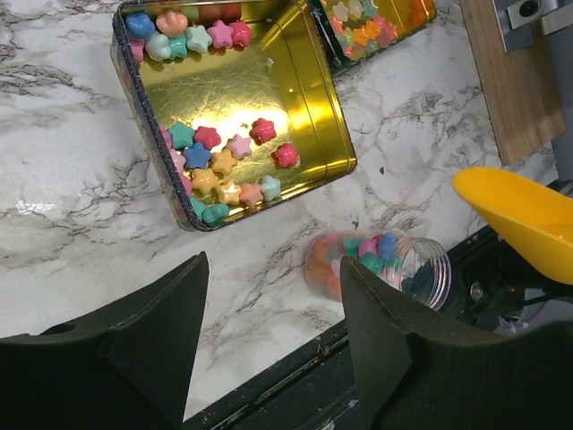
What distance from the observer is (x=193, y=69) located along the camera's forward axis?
31.0 cm

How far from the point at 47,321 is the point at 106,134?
0.484 feet

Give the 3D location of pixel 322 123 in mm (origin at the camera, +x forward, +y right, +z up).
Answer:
(350, 33, 96)

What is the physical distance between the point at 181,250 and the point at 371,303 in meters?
0.24

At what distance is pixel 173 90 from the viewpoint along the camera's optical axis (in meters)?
0.30

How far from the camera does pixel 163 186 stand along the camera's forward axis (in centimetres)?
29.5

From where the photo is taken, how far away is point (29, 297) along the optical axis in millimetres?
249

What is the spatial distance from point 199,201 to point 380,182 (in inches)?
8.95

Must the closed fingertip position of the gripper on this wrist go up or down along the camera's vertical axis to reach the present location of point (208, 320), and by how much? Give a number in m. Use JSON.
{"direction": "down", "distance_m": 0.072}

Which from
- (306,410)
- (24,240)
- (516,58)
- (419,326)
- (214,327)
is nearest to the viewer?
(419,326)

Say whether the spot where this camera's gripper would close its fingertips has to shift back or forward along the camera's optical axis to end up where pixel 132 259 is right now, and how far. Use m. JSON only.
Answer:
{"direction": "forward", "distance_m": 0.136}

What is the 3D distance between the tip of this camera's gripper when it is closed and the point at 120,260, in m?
0.18

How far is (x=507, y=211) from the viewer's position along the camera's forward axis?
0.22 meters

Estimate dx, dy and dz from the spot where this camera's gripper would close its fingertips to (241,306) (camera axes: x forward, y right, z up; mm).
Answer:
(182, -39, -64)

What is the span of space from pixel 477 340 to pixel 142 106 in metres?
0.26

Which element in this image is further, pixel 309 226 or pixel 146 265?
pixel 309 226

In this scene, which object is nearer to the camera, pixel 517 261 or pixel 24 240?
pixel 24 240

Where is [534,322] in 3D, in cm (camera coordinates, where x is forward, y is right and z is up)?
(59.6, 42.0, -17.8)

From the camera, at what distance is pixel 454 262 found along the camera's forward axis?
50.1 cm

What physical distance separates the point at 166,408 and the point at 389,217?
0.38 meters

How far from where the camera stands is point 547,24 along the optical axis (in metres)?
0.54

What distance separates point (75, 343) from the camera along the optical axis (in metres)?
0.06

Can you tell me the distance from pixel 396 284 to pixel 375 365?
0.22m

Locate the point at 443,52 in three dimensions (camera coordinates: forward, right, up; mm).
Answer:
(503, 223, 242)

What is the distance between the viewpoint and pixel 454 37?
1.702 feet

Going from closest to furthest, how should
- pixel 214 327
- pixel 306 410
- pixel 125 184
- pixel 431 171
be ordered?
pixel 125 184 → pixel 214 327 → pixel 306 410 → pixel 431 171

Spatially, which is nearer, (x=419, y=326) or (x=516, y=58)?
(x=419, y=326)
